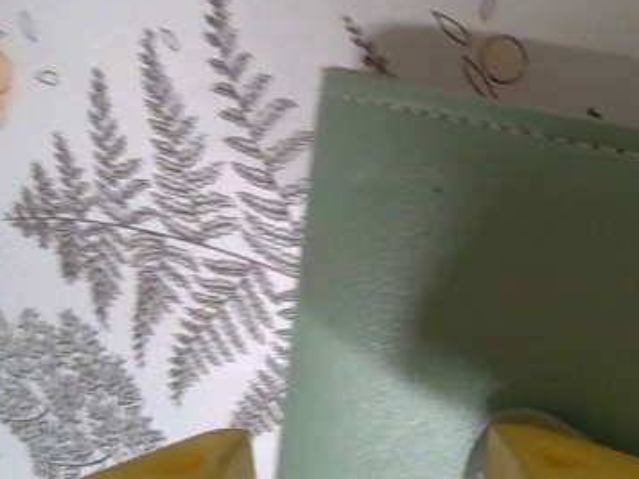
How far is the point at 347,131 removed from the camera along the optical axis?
4.18 inches

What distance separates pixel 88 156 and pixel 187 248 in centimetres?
3.3

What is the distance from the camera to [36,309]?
0.187 metres

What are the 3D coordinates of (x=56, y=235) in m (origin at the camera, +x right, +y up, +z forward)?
(-0.064, 0.001, 0.174)

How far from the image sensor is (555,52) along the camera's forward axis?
3.94 inches

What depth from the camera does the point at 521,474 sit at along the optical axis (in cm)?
7.7

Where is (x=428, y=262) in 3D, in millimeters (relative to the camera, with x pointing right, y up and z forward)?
(16, -3, 102)

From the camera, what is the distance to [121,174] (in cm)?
15.6

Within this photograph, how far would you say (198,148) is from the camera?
142 millimetres

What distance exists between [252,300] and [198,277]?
0.014 metres

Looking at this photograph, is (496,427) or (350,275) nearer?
(496,427)

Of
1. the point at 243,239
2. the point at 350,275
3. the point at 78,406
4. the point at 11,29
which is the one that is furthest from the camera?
the point at 78,406

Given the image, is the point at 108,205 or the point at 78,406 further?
the point at 78,406

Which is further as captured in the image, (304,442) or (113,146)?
(113,146)

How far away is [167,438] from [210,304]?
4.1 centimetres

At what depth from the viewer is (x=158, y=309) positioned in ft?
0.530

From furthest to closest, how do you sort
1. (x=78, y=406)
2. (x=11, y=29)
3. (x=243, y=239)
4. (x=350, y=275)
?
(x=78, y=406) → (x=11, y=29) → (x=243, y=239) → (x=350, y=275)

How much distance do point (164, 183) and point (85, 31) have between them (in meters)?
0.037

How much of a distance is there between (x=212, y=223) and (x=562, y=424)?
8.0 centimetres

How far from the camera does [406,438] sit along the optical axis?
10.8 centimetres

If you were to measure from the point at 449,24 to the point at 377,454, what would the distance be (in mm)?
69

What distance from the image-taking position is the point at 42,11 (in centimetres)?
15.6

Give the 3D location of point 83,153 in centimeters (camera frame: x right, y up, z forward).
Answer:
(-5.3, 2.0, 16.1)
